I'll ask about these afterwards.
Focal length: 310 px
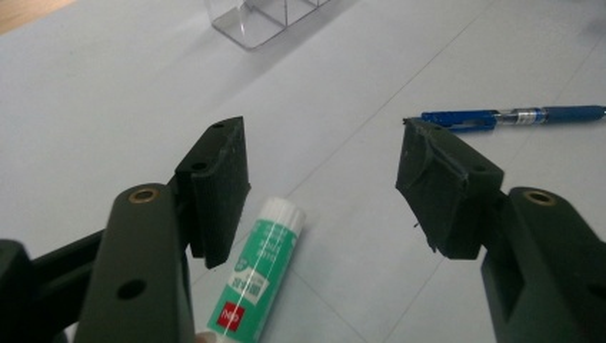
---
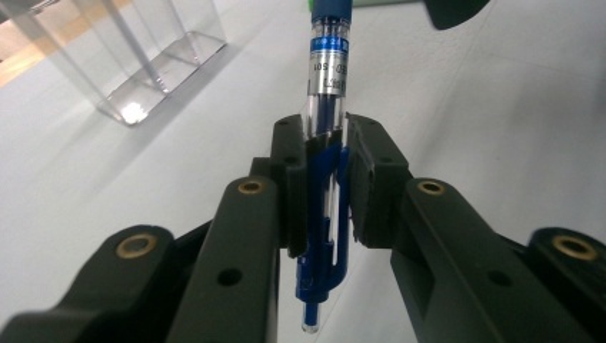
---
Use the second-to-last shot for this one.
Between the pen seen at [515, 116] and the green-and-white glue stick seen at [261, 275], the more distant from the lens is the pen.
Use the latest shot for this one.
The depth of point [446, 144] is 21cm.
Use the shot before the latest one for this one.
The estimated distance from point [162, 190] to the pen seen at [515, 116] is 23cm.
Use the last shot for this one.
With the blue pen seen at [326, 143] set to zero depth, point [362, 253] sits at 9cm.
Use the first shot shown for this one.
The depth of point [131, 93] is 24cm.
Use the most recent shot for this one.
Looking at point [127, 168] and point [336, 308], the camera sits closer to point [336, 308].
